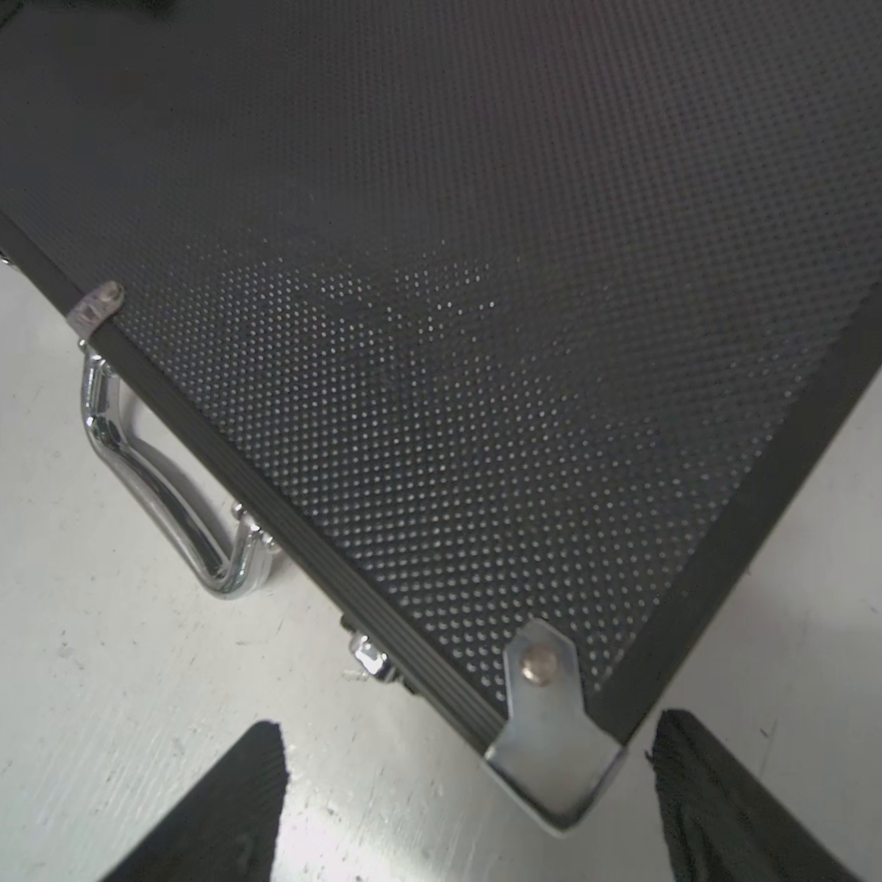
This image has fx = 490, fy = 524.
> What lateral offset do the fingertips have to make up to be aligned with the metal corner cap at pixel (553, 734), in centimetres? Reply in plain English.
Compared with the fingertips, the metal corner cap at pixel (553, 734) sits off to the side by 1.8 cm right.
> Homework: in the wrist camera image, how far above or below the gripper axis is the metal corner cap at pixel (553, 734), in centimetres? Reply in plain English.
In the gripper's frame, the metal corner cap at pixel (553, 734)'s up/down displacement from the approach line is 1.3 cm up.
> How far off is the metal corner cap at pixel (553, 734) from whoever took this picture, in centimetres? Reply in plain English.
In camera coordinates, the metal corner cap at pixel (553, 734) has a depth of 8.1 cm.
